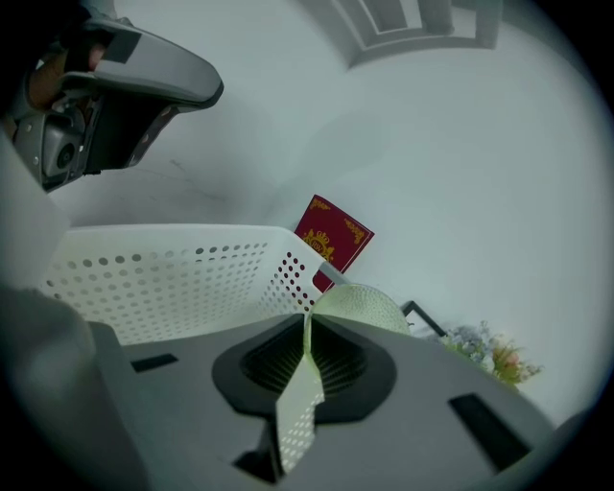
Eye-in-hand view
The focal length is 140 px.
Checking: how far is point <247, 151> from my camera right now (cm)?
Roughly 41.2 cm.

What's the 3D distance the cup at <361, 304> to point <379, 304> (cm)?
Roughly 1.7 cm.

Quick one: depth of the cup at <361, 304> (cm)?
Roughly 11.8 cm.

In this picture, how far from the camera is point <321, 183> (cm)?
Roughly 46.4 cm.

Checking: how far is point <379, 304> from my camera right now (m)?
Roughly 0.116 m.

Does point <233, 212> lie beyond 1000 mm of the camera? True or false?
False.

